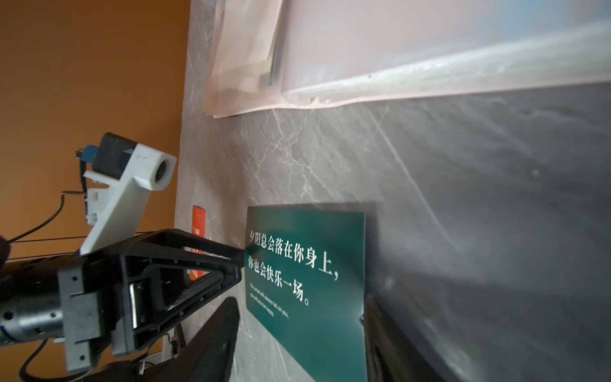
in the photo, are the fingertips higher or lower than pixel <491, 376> Higher.
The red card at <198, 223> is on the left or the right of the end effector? left
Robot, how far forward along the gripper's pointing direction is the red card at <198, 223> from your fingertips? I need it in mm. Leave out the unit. 239
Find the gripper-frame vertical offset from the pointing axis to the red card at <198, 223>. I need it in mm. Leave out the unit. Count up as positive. -130
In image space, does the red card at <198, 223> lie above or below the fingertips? Above.
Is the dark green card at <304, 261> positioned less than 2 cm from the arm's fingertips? No.
